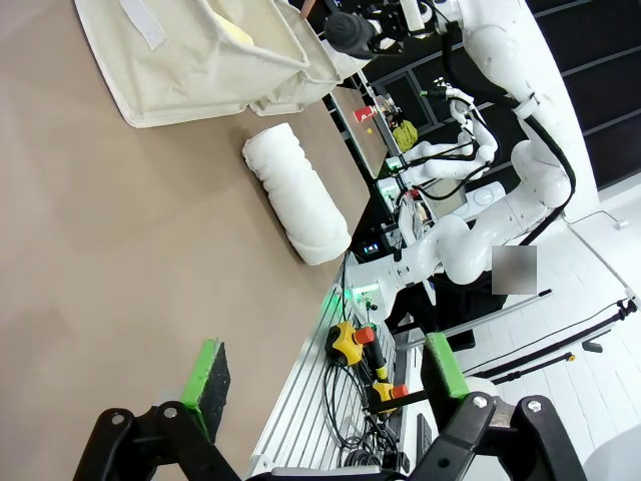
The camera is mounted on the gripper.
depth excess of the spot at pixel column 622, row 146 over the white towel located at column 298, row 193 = 273.6 centimetres
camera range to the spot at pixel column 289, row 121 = 74.2 centimetres
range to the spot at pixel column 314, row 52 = 78.5 centimetres
